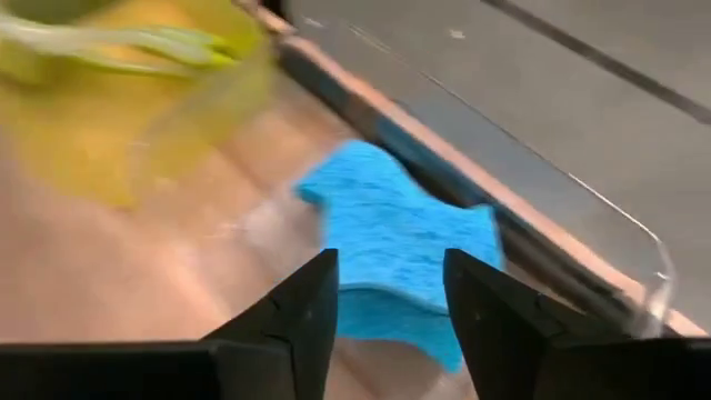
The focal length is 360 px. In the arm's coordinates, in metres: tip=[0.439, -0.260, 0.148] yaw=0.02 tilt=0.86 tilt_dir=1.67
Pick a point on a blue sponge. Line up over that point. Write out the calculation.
Blue sponge: pixel (391, 229)
Going straight down, the gripper lands at: (398, 326)
Gap right in the picture ≈ -0.002 m
Gap up in the picture ≈ 0.051 m
Picture right, in the arm's axes = (cos(yaw), sin(yaw)) = (cos(0.02), sin(0.02)) = (1.000, 0.020)
Picture up, in the arm's axes = (-sin(yaw), cos(yaw)) = (-0.020, 1.000)
Move = gap right × picture right + gap up × picture up = -0.002 × (1.000, 0.020) + 0.051 × (-0.020, 1.000) = (-0.003, 0.051) m
Target = tip + move = (0.439, -0.260) + (-0.003, 0.051) = (0.436, -0.209) m
Distance to move = √((-0.003)² + 0.051²) = 0.051 m
Lined up before moving (within 0.02 m)? 0.051 ≥ 0.02, so no
